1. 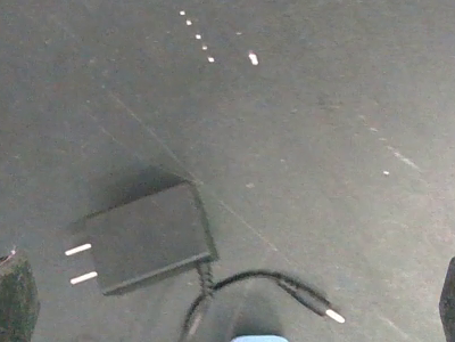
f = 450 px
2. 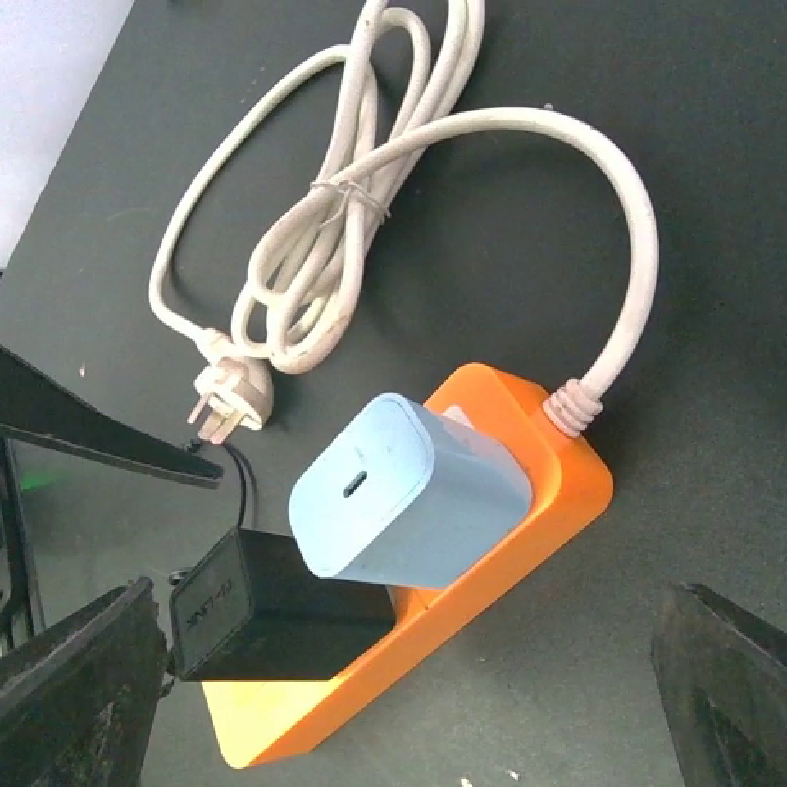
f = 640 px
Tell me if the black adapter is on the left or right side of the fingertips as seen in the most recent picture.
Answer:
left
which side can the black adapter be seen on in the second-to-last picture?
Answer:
left
